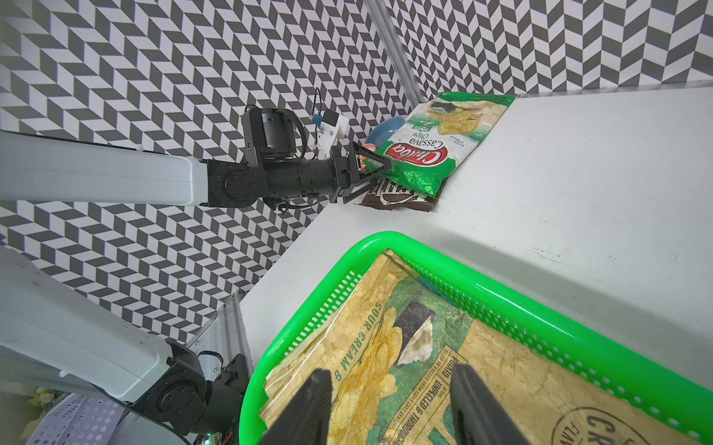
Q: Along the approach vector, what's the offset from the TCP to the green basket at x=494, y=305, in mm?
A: Roughly 100 mm
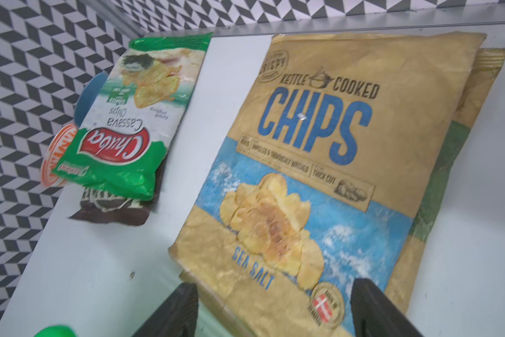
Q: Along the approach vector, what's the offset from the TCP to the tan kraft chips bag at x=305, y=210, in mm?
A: Roughly 100 mm
